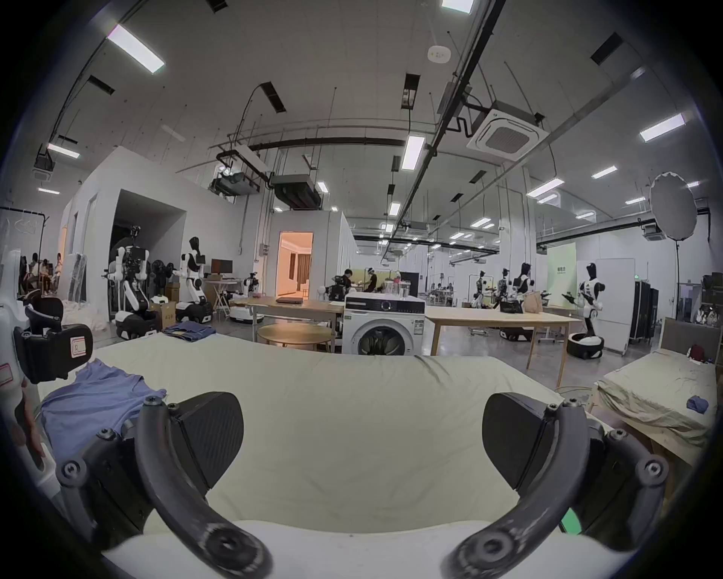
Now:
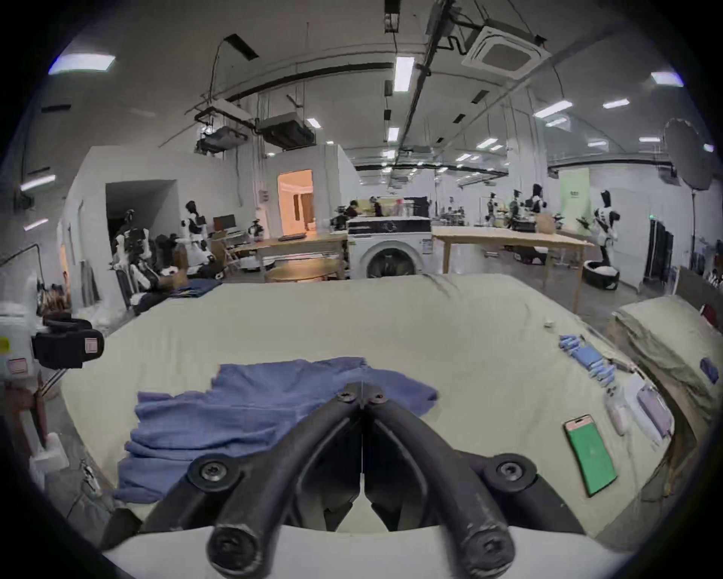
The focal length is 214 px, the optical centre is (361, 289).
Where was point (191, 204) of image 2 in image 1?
[195, 240]
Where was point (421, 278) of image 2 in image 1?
[413, 360]
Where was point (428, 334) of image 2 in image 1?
[419, 417]
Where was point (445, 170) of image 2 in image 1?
[438, 246]
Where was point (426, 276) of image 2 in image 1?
[417, 358]
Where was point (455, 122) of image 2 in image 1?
[453, 201]
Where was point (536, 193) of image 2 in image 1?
[524, 272]
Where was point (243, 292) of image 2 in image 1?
[238, 349]
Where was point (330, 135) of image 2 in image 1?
[335, 201]
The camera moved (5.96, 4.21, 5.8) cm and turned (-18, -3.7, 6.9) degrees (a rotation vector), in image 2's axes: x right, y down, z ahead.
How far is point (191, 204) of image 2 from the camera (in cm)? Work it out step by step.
Same point in image 1: (195, 240)
Lens distortion: too large to triangulate
Depth by eye: about 281.1 cm
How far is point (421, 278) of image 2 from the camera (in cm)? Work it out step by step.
Same point in image 1: (413, 360)
Lens distortion: small
Without the rotation = (413, 360) rotated by (18, 3.7, -6.9) degrees = (429, 284)
Disparity in x = 429 - 421 = 8 px, too small to triangulate
Depth by eye: about 101.9 cm
